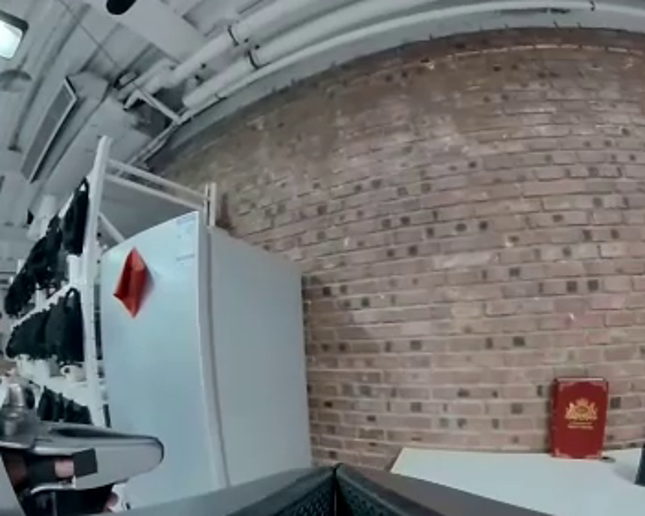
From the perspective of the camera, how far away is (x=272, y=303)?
0.902m

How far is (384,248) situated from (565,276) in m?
0.649

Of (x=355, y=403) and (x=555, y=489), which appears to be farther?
(x=355, y=403)

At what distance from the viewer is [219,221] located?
1482 millimetres

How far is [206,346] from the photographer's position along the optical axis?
0.601 meters

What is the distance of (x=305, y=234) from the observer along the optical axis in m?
1.221

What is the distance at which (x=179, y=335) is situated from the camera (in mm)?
605

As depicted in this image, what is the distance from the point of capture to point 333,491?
78mm

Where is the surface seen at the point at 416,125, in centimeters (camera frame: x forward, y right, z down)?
(109.6, 36.6, -55.2)

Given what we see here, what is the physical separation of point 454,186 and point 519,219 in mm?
258

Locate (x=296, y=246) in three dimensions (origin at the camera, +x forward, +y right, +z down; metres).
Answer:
(1.230, -0.112, -0.050)

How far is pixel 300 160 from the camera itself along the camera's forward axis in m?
1.311

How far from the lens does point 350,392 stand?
3.250 feet

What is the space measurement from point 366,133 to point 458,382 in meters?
1.068

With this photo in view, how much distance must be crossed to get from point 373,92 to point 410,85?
0.533 feet

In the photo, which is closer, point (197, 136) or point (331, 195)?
point (331, 195)
